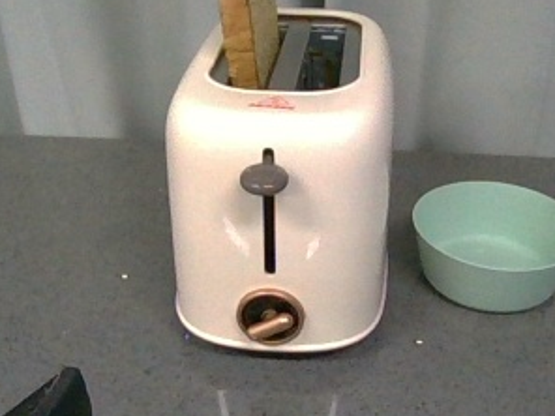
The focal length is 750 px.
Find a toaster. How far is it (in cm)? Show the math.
Location: (280, 167)
Opposite edges: (169, 180), (389, 180)
Apparent size = 389 − 169 = 220 px
Actual size ≈ 12.1 cm
Distance from the camera = focal length × actual size / apparent size = 750 × 12.1 / 220 = 41.2 cm
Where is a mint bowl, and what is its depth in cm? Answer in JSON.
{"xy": [499, 242], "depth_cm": 58.3}
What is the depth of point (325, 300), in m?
0.431
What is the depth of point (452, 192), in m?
0.581
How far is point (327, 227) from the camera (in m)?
0.404
